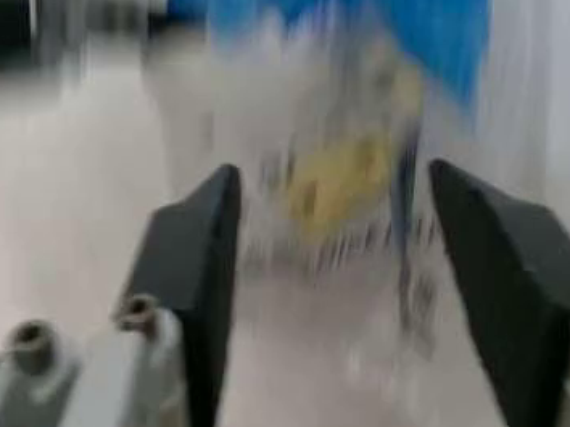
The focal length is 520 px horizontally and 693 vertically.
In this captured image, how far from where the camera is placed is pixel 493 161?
422 mm

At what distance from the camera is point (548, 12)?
37.7cm

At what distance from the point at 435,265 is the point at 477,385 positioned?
9.8cm

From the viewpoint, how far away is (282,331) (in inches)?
20.98

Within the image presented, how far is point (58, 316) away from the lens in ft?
2.476

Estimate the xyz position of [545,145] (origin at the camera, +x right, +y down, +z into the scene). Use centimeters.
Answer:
(20.1, -3.9, 40.3)

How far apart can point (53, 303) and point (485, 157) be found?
0.608 m

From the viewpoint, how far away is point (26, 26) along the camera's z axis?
195 millimetres

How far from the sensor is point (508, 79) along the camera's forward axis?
0.397m

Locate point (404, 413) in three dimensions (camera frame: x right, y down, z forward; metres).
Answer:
(0.121, 0.152, 0.534)

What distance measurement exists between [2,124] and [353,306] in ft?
1.652

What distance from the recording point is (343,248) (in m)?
0.481

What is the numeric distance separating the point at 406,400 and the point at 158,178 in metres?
0.321

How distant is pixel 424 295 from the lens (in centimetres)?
48.4

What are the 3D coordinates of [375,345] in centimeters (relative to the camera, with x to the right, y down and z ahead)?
(9.0, 9.8, 52.2)

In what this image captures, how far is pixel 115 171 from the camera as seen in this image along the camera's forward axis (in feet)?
2.027
